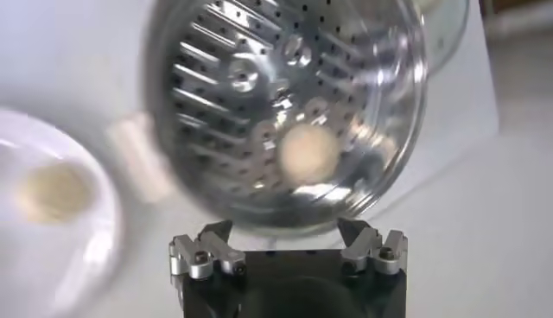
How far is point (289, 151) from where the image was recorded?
0.332 m

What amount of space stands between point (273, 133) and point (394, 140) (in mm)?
145

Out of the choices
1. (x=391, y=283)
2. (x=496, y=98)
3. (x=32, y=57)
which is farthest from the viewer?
(x=496, y=98)

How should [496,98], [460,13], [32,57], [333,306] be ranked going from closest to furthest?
[333,306]
[32,57]
[460,13]
[496,98]

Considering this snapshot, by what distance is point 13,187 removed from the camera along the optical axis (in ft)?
1.269

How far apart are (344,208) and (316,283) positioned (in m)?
0.192

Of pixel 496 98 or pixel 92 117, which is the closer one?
pixel 92 117

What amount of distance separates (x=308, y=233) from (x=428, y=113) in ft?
1.446

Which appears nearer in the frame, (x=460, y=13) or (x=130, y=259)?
(x=130, y=259)

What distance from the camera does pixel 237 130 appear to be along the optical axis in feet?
1.079

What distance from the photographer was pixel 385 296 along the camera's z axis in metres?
0.135

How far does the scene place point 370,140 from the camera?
37.0 centimetres

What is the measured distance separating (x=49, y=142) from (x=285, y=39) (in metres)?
0.339

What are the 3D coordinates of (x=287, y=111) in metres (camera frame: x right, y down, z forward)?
(0.011, -0.062, 0.341)

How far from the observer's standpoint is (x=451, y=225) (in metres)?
0.637

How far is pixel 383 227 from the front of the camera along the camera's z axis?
581 millimetres

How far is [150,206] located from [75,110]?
17.6cm

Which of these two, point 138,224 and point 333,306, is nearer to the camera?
point 333,306

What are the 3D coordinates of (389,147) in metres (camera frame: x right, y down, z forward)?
(0.134, -0.020, 0.342)

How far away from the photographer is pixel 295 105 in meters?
0.342

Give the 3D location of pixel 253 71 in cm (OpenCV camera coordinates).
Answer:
(-2.8, -10.5, 32.2)

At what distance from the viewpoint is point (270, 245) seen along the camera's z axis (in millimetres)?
528

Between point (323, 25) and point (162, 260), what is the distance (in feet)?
1.427
